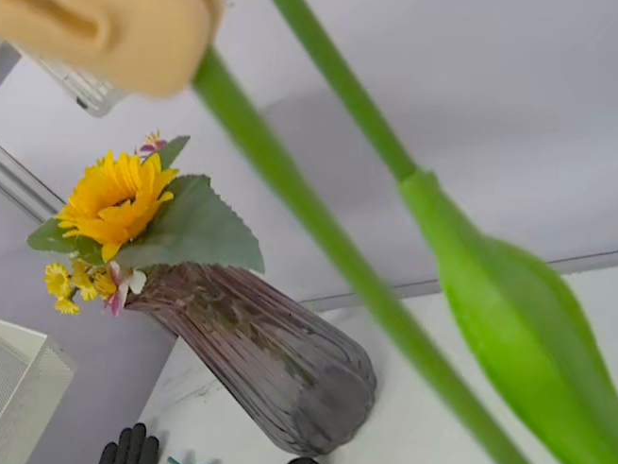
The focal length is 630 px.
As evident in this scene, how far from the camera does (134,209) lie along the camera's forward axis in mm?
364

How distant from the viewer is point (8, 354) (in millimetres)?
612

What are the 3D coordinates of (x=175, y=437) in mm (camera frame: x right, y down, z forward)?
(-149, 212, 675)

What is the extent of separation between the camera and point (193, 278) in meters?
0.44

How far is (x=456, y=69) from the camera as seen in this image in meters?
0.44

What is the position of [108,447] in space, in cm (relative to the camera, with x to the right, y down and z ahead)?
(-23.6, 23.6, 69.8)

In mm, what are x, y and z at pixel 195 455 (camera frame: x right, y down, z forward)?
(-117, 214, 629)

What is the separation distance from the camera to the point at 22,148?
0.70m

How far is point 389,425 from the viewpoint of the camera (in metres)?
0.50

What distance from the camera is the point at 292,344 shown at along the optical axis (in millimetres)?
482

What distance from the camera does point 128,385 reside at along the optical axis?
0.79m

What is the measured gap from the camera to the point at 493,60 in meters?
0.43
